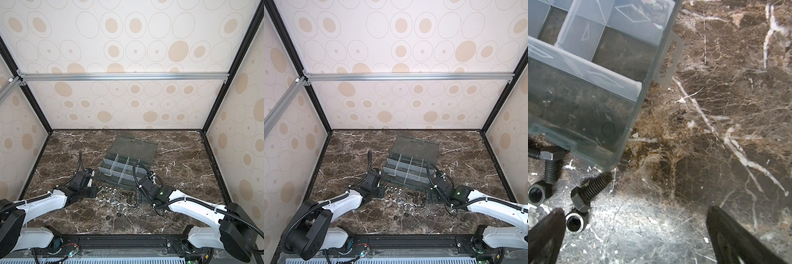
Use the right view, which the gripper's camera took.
<question>Of the marble tabletop at column 745, row 114 and the black nut at column 574, row 222, which one is farther from the camera?</question>
<answer>marble tabletop</answer>
<question>Checking: how far is the black nut at column 574, row 222 from the marble tabletop at column 745, row 114 (cm)? Roughly is fine. Number only.</question>
<answer>21</answer>
<question>Tell which is farther away: point column 551, row 101 or point column 786, row 19.</question>
<answer>point column 786, row 19</answer>
<question>Determine whether point column 605, row 93 is positioned at a distance of less than 20 centimetres from the camera.</question>
<answer>yes</answer>
<question>So how far is point column 551, row 101 from point column 663, row 170 (cm)? Roughly is fine. Number only.</question>
<answer>15</answer>
<question>Quick one: depth of point column 706, row 239 (cm)? Roughly is fine. Number only.</question>
<answer>16</answer>
<question>How far away from the viewer does point column 568, row 189 sit (cm)? Roughly is fine. Number only.</question>
<answer>15</answer>
<question>Checking: how far is point column 568, row 189 from point column 605, row 93 (cm)? Roughly is fine. Number only.</question>
<answer>11</answer>
